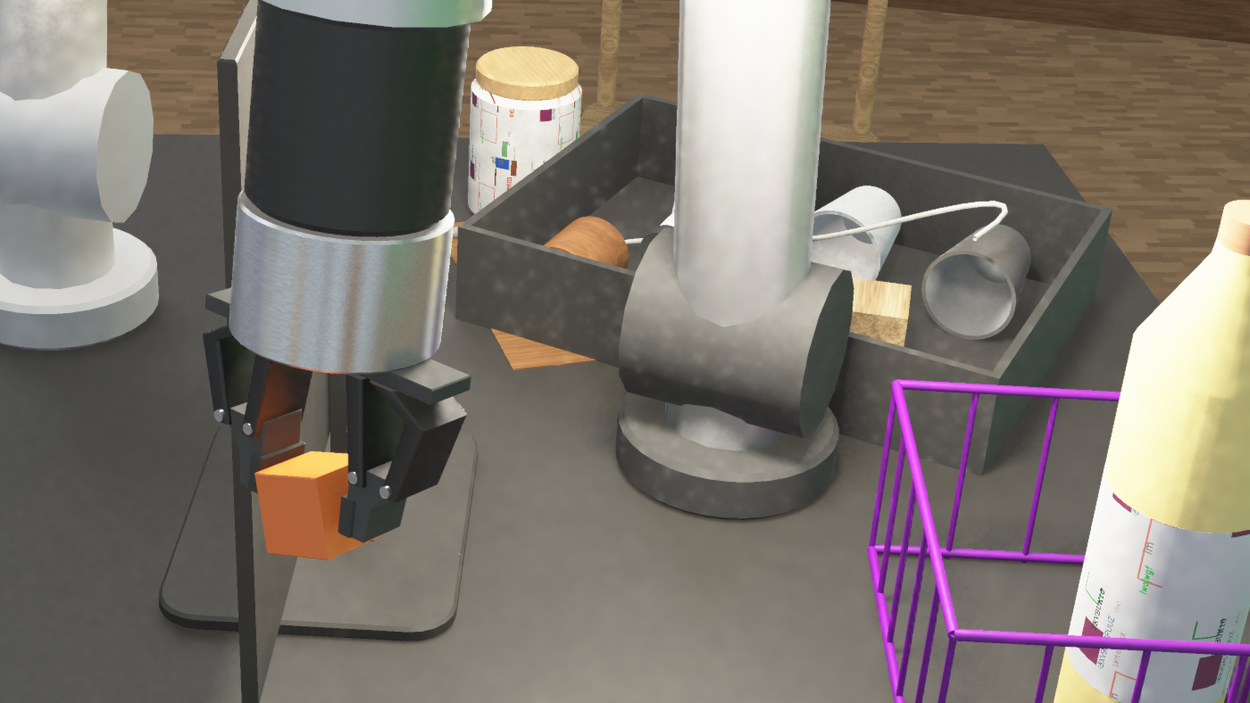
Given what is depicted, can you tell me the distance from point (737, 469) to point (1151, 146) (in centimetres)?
313.1

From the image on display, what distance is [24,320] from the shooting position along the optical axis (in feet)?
4.50

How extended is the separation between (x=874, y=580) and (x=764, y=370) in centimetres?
14.2

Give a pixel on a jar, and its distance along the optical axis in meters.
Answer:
(519, 117), 1.539 meters

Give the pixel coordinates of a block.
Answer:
(305, 506)

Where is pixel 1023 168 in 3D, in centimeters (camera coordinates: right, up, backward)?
(35.1, 16.2, -176.8)

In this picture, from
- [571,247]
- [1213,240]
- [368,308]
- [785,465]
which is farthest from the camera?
[1213,240]

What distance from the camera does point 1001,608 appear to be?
119.7 centimetres

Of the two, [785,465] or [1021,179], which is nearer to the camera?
[785,465]

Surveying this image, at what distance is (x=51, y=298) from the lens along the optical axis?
1.38 metres

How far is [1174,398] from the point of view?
3.205 feet

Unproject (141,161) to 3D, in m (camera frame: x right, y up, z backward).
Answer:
(-0.339, 0.134, -1.406)

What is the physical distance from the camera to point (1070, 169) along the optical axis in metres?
4.04

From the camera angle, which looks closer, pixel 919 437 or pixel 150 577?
pixel 150 577

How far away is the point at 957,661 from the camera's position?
3.772ft

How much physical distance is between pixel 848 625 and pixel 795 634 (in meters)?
0.03

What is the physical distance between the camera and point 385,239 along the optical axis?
0.68 meters

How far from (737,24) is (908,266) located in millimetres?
525

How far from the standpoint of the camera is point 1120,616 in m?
1.04
